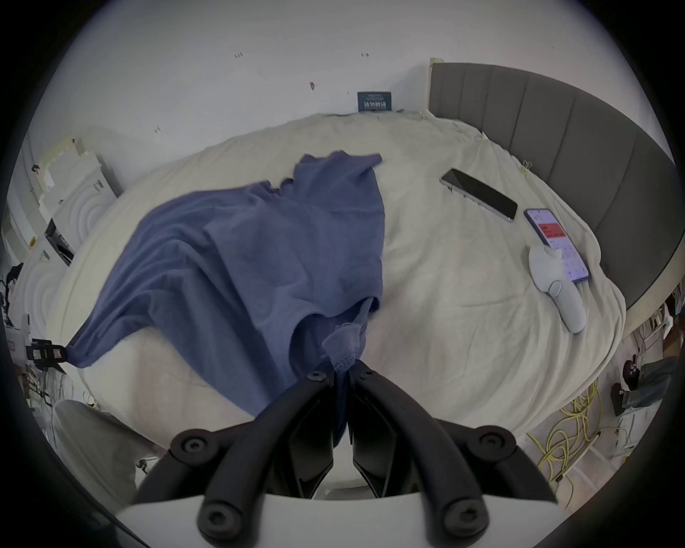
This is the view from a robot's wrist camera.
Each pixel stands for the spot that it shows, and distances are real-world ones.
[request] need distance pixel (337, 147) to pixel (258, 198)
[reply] 263 mm
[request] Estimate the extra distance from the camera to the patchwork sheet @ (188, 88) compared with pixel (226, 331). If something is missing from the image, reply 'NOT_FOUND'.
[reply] NOT_FOUND
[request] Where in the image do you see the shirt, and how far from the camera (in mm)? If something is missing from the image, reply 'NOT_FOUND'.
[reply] (242, 260), 228 mm
